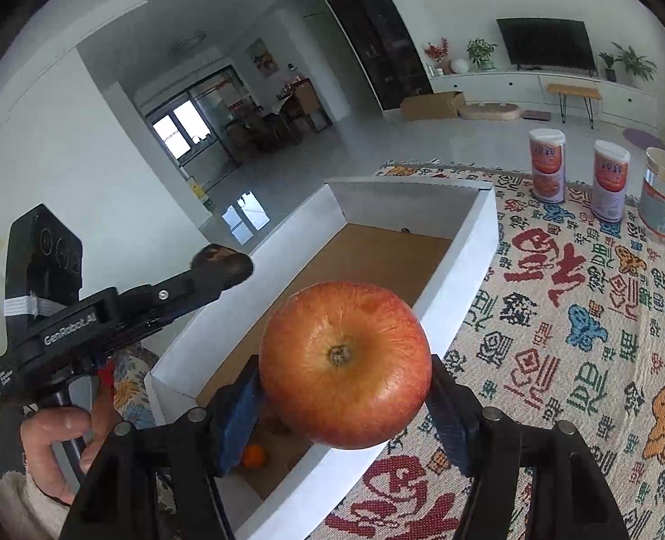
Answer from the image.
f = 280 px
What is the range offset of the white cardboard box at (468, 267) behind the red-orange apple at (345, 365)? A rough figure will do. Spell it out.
Seven inches
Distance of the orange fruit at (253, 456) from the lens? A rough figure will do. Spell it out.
Ten inches
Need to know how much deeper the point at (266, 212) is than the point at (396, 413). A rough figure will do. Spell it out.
Ninety-two inches
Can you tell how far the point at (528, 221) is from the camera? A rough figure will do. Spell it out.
Fourteen inches
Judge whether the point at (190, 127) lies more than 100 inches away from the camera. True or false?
True
